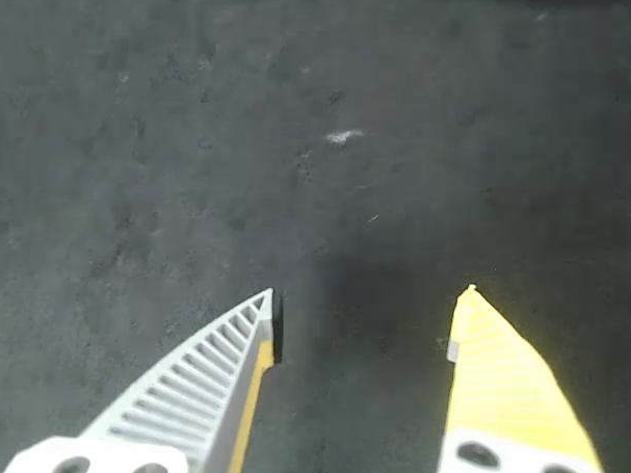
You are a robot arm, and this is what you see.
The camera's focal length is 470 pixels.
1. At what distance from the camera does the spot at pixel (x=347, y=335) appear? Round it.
It's about 15 centimeters away.
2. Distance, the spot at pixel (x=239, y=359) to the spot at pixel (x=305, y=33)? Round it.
Just about 10 centimeters.
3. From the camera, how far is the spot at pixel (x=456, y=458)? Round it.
The depth is 7 centimeters.
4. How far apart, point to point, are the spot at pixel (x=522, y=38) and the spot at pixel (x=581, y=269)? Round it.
Best guess: 7 centimeters.
